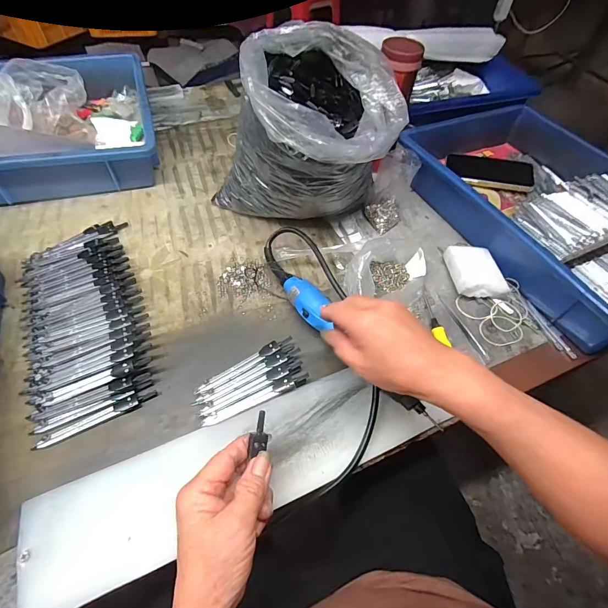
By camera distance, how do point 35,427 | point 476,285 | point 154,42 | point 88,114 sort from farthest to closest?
point 154,42
point 88,114
point 476,285
point 35,427

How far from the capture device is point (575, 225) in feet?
1.628

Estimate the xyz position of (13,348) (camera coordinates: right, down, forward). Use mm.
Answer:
(-321, 49, 387)

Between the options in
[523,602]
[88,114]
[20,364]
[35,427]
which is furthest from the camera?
[523,602]

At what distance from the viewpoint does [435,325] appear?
43.5cm

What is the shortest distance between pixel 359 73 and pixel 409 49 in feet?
0.422

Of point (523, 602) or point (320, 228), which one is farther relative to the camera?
point (523, 602)

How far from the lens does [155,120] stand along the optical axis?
2.147 feet

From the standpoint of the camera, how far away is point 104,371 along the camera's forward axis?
0.359m

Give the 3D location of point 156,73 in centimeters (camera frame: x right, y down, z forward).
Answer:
(-75.5, -117.9, 179.4)

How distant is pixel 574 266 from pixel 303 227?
1.182ft

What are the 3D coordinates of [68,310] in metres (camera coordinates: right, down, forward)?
(-0.270, 0.007, 0.402)

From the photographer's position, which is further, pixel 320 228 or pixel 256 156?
pixel 320 228

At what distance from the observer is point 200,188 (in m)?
0.566

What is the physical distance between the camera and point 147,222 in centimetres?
51.5

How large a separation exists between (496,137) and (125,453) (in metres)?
0.789

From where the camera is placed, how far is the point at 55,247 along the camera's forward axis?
458 mm

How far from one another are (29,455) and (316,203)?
410 mm

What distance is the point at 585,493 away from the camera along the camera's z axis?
0.770ft

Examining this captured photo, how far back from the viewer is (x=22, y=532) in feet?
0.947

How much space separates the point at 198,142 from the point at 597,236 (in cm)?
64.3

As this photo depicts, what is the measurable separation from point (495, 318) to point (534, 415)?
22.1cm

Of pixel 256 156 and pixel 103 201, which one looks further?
pixel 103 201
